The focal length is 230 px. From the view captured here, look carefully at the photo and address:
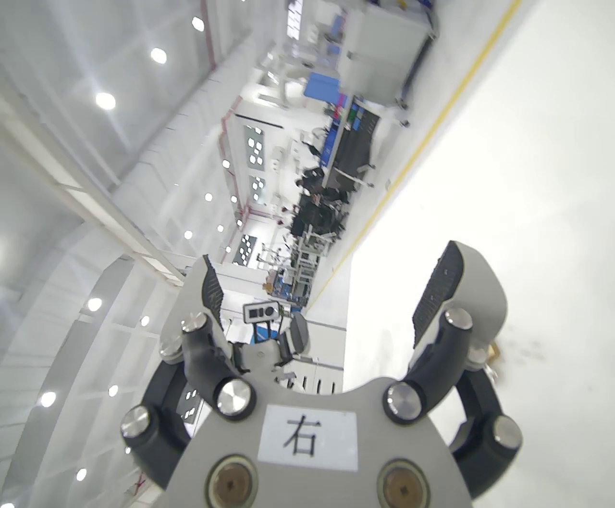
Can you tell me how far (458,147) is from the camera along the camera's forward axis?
0.33 metres

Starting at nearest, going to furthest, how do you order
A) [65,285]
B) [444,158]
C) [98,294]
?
[444,158]
[65,285]
[98,294]

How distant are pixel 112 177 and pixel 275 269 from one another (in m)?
3.68

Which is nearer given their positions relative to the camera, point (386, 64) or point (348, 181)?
point (386, 64)

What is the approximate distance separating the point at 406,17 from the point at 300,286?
203.14 inches

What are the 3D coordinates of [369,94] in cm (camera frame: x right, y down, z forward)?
(80.9, -189.0, 291.8)

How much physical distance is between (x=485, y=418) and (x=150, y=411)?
0.326 ft

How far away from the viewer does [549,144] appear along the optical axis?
19.0 cm

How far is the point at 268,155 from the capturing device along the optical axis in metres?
5.67

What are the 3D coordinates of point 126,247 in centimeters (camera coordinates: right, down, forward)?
(-279.9, 8.8, 348.6)

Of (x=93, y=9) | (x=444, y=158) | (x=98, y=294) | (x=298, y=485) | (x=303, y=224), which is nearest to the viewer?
(x=298, y=485)

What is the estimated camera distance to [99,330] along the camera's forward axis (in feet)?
10.71

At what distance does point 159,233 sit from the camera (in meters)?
4.09

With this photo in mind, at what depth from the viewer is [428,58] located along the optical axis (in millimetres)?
2281

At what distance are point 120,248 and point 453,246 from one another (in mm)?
4444

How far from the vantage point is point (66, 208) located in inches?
104.51

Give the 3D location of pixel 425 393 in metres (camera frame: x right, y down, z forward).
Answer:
(0.032, 0.041, 0.060)

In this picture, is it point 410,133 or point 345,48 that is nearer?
point 410,133

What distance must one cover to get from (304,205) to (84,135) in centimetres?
357.3

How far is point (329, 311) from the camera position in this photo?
3.98 metres

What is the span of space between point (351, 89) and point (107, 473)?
7483 millimetres

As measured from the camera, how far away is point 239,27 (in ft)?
14.06

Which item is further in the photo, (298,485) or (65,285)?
(65,285)
